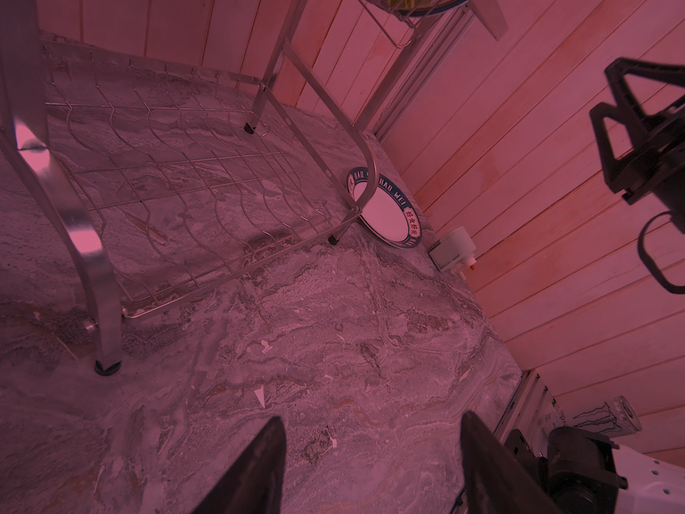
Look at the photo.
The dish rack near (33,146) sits 201 mm from the gripper's fingertips.
